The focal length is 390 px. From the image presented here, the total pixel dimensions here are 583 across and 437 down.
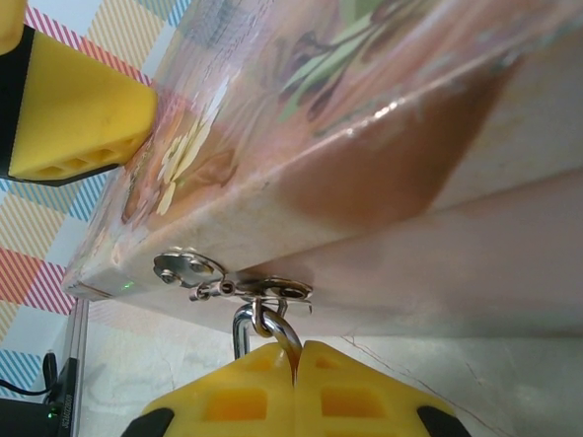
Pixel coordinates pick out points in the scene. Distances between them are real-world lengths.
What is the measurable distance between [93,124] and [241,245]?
0.103 m

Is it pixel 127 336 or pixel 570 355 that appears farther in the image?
pixel 127 336

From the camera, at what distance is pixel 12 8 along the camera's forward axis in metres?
0.079

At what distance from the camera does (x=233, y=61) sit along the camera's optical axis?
88 millimetres

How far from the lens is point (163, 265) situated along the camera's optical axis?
7.9 cm

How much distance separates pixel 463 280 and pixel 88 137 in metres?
0.132

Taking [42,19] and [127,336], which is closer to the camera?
[127,336]

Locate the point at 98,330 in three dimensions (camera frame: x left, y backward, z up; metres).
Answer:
(0.229, -0.453, -0.133)

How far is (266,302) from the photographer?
0.311ft

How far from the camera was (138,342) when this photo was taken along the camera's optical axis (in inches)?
12.58

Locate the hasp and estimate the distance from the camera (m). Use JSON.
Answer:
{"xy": [188, 269], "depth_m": 0.078}

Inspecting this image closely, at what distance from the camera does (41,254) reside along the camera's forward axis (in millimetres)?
626

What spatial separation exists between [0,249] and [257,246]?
0.700 m

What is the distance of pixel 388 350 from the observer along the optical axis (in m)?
0.125

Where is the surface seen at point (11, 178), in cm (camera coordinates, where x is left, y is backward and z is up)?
(10.7, -14.6, 1.5)

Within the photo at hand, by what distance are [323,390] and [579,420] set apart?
0.056 meters

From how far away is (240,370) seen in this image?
0.077 m

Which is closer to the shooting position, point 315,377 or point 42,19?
point 315,377
